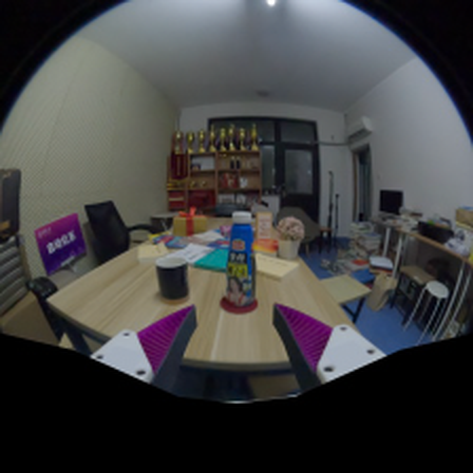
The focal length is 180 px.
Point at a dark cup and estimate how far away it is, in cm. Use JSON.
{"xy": [174, 277], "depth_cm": 40.2}
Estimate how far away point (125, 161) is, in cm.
195.8
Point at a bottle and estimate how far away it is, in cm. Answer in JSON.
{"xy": [241, 262], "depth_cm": 38.9}
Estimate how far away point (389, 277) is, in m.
1.305
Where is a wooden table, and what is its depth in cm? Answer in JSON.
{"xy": [127, 296], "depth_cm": 41.7}
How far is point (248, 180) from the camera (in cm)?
336.6
